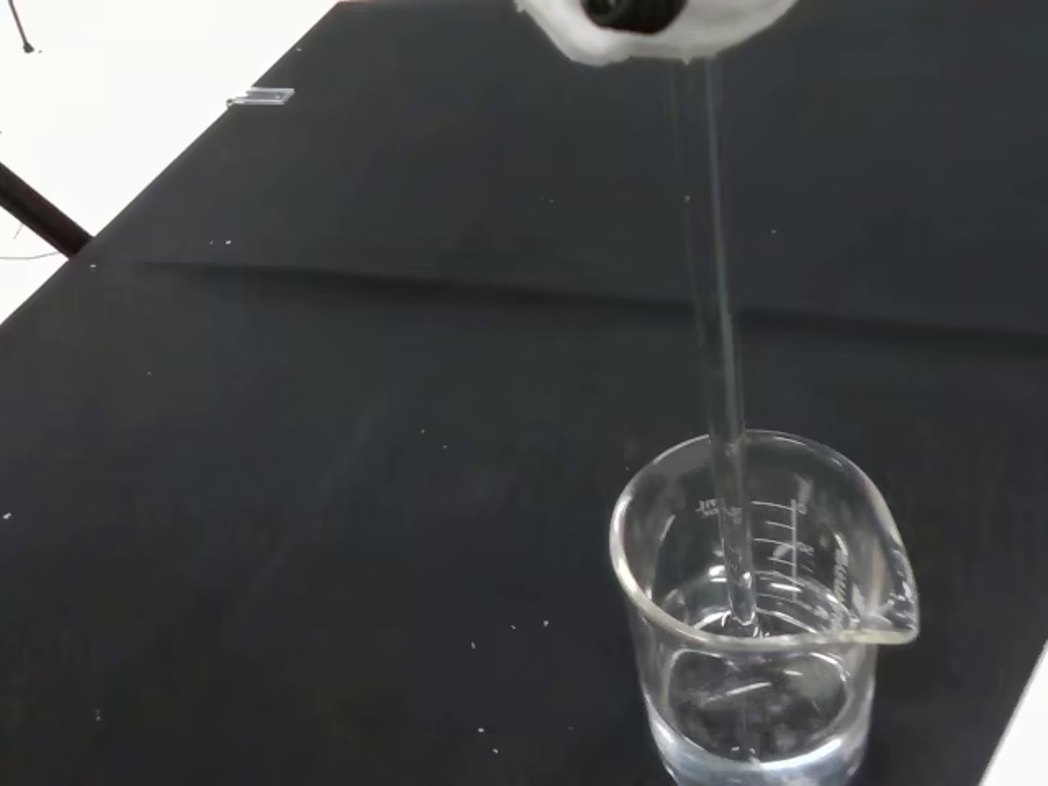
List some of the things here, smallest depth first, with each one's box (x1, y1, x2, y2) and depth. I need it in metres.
1. clear glass beaker: [611, 431, 919, 786], 0.253 m
2. clear plastic piece: [226, 87, 295, 106], 0.697 m

